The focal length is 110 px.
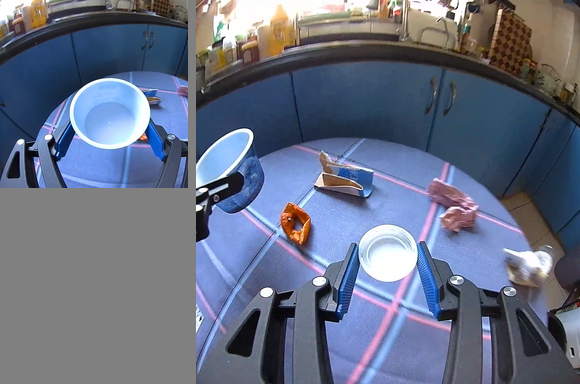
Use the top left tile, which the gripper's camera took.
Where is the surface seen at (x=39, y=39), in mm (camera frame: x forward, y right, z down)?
(248, -167, -153)

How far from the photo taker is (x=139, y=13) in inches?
15.82

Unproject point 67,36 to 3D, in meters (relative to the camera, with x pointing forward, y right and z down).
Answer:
(0.284, -0.087, -0.176)

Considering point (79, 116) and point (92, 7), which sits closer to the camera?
point (79, 116)

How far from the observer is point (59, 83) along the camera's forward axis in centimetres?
37.5

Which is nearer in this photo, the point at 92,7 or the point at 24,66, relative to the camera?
the point at 24,66

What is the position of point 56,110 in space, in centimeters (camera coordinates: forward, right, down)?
(25.9, -9.7, 4.2)

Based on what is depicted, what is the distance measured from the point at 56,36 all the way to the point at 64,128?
0.28 meters

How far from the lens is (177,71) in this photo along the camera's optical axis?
0.93 m

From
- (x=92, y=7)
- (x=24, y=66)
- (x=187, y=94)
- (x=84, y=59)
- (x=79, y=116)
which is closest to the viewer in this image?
(x=79, y=116)

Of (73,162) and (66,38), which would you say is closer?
(73,162)

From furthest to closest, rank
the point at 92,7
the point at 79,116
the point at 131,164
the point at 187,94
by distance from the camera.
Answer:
the point at 92,7 > the point at 187,94 > the point at 131,164 > the point at 79,116

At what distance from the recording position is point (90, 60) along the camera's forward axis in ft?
1.25

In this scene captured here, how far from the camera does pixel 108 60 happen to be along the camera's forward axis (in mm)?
413

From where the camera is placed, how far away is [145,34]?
404 millimetres

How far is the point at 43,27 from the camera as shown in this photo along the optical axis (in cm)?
24.2

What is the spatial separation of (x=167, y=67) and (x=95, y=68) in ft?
2.34

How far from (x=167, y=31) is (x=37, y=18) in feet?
2.59

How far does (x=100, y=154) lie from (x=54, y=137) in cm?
12.8

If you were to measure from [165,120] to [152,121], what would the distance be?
152 millimetres

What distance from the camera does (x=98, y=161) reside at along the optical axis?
0.540 feet

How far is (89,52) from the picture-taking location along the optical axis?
356 mm

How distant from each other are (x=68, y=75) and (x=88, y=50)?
0.11m
